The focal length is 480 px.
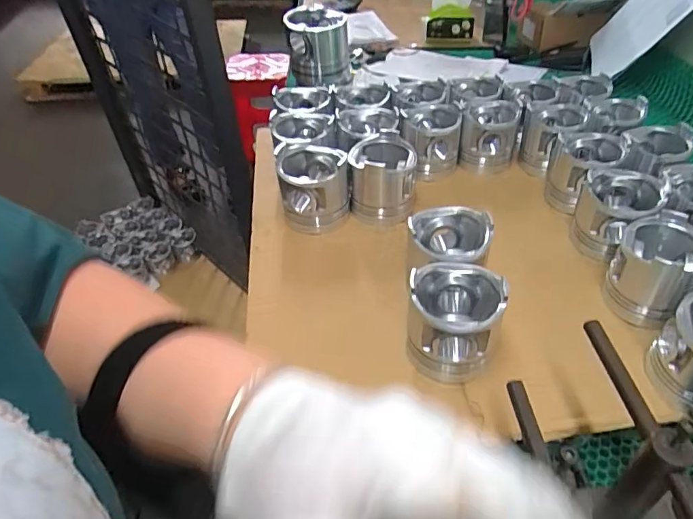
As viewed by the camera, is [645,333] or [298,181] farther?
[298,181]

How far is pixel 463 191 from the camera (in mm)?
678

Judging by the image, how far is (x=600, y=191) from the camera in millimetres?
556

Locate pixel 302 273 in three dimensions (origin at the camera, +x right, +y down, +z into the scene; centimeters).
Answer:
(-5.2, 1.7, 59.1)

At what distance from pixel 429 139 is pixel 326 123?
14.2 cm

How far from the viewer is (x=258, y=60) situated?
215.2cm

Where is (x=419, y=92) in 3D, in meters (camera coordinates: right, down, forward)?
(0.119, -0.267, 0.755)

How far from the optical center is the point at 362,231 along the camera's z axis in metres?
0.607

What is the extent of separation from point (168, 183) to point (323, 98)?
1181mm

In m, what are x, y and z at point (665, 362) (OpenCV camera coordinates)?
(0.283, 0.091, 0.399)

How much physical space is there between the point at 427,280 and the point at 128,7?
1181 millimetres

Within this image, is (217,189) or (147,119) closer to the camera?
(217,189)

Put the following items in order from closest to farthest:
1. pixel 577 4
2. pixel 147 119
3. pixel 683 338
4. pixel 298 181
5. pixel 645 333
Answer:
pixel 683 338, pixel 645 333, pixel 298 181, pixel 577 4, pixel 147 119

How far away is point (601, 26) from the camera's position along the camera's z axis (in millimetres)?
1277

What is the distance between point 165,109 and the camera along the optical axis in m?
1.372

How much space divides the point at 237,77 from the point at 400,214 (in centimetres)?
184.5

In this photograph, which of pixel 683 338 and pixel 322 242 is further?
pixel 322 242

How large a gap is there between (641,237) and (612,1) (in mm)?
1089

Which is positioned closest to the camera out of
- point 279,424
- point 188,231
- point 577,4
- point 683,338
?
point 279,424

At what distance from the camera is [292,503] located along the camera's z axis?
18.0cm

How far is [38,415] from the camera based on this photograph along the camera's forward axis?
0.157 meters

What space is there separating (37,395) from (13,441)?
0.055 ft

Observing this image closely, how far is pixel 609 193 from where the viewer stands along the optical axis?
570 millimetres
